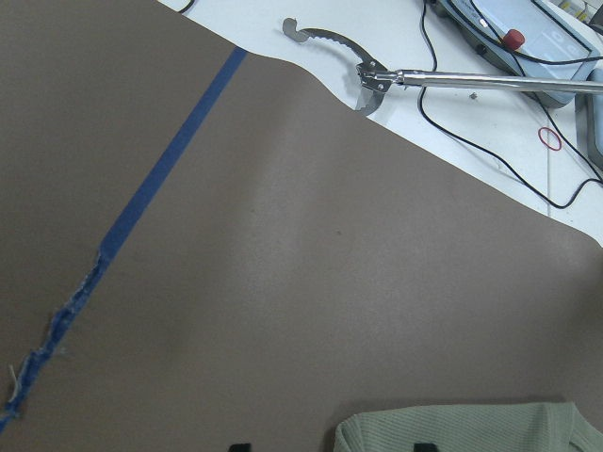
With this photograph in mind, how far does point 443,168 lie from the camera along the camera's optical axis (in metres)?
0.366

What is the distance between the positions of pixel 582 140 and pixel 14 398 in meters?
0.772

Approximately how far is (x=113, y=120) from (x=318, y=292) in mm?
167

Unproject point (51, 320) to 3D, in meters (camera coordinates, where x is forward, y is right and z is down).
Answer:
(0.212, -0.122, 0.045)

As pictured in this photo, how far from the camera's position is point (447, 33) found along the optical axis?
66.7 cm

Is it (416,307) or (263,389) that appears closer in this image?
(263,389)

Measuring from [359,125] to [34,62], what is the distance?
0.751 feet

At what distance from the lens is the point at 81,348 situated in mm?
212

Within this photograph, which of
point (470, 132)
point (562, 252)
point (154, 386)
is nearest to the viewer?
point (154, 386)

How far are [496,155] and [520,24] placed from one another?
288 mm

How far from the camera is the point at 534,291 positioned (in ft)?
1.119

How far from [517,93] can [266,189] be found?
54.8 centimetres

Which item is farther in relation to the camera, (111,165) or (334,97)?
(334,97)

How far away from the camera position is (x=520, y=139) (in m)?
0.617

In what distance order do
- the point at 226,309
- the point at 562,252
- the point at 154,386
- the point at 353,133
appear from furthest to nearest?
the point at 562,252 > the point at 353,133 > the point at 226,309 > the point at 154,386

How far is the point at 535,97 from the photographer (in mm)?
669

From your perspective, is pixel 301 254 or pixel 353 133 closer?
pixel 301 254

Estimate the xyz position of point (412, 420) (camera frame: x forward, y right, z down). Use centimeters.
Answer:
(25.7, 6.5, 11.3)

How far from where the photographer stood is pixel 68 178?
0.809 ft

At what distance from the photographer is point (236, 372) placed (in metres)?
0.233

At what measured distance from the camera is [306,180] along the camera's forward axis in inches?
12.14

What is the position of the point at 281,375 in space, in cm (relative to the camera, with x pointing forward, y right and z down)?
(24.1, -1.1, 8.1)

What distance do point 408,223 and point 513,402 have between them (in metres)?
0.138
